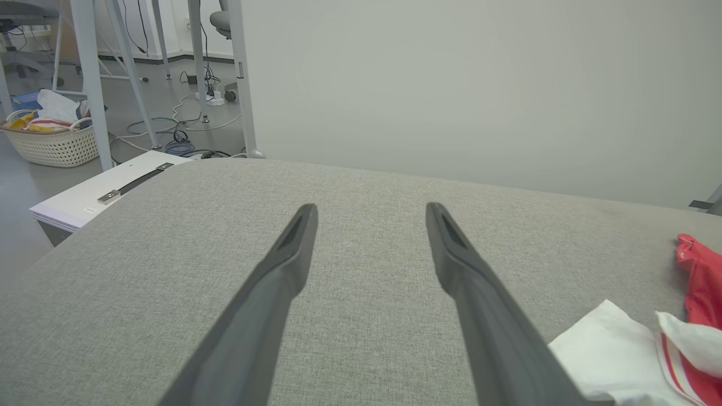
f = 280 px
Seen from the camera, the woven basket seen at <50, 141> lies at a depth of 91.1 centimetres.
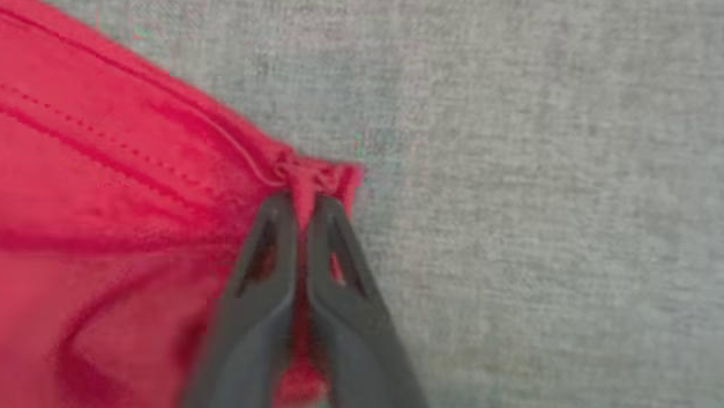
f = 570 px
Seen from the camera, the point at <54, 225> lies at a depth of 9.7 centimetres.
